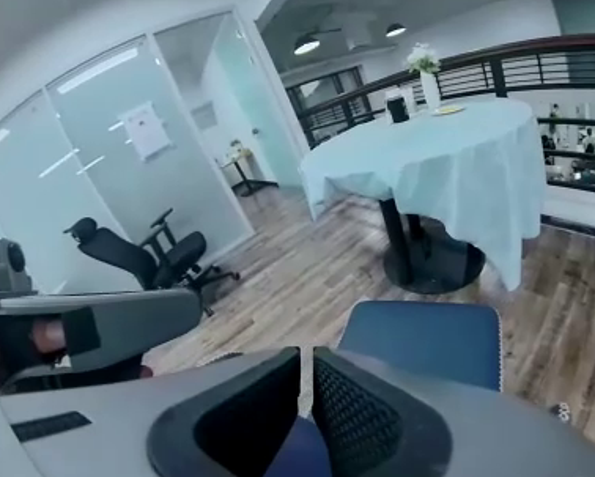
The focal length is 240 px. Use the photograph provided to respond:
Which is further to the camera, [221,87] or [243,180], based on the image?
[243,180]

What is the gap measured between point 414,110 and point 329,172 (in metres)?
0.732

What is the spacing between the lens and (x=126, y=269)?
1515 millimetres

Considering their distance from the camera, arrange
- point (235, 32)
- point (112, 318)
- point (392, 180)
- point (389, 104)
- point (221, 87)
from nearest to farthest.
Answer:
point (112, 318)
point (392, 180)
point (389, 104)
point (235, 32)
point (221, 87)

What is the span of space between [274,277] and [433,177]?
4.597 feet

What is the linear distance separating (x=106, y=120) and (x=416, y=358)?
2683mm

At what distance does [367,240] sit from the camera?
65.67 inches

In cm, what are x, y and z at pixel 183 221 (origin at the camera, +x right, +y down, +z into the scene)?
(-113.9, -16.7, 223.4)

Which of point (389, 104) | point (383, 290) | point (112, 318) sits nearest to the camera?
point (112, 318)

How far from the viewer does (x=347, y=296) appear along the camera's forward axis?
129.8 centimetres

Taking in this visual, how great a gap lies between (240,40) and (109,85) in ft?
4.741

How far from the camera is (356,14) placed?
13.310 feet

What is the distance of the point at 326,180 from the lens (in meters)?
0.735

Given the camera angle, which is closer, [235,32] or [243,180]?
[235,32]

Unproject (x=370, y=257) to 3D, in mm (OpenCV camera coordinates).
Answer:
(473, 125, 1489)

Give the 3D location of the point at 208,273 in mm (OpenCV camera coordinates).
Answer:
(-800, 314, 2058)

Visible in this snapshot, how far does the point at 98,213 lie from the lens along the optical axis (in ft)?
6.021

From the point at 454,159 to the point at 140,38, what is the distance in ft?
8.966

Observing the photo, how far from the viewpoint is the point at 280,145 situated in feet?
9.306

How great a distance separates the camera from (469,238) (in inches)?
23.87

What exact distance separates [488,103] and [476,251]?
750 millimetres

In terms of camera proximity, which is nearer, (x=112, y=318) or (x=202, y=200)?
(x=112, y=318)

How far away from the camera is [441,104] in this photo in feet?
3.289
